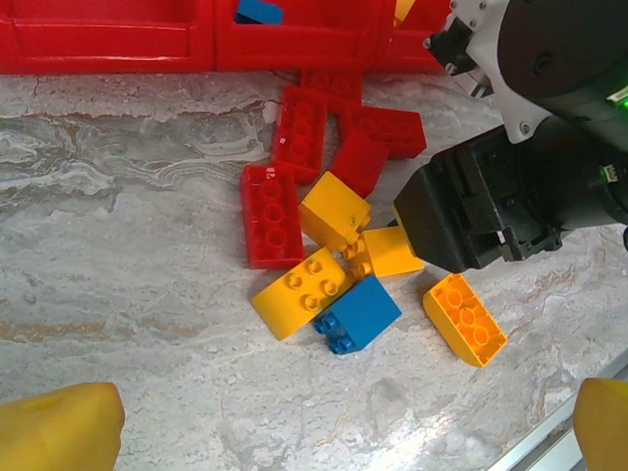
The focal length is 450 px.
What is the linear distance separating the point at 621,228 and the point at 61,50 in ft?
1.607

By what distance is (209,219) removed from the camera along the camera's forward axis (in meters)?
0.294

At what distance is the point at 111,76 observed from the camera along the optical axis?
0.303 metres

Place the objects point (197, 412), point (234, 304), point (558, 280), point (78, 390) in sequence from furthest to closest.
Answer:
point (558, 280)
point (234, 304)
point (197, 412)
point (78, 390)

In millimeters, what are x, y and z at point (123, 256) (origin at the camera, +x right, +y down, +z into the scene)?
(-111, 12, 269)

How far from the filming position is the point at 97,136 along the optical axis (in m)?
0.287

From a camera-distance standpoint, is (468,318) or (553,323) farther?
(553,323)

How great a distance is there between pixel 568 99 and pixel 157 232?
9.25 inches

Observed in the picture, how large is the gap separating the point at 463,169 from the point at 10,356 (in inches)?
9.60

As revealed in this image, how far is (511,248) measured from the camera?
209mm

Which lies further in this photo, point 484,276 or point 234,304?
point 484,276

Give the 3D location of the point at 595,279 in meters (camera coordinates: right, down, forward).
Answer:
(0.256, 0.040, 0.395)

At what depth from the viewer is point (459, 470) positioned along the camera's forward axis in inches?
11.57

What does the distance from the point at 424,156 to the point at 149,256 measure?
0.749 ft

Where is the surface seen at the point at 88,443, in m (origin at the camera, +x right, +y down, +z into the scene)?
(-0.042, 0.038, 0.085)

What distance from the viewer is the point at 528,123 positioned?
0.673 feet

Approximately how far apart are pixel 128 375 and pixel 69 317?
1.76 inches

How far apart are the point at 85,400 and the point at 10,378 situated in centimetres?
18.9

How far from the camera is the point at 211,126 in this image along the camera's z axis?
0.316 m

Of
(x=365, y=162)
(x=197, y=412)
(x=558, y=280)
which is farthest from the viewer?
(x=558, y=280)

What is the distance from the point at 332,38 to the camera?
32.2 cm

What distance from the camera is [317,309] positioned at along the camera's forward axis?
0.277 meters
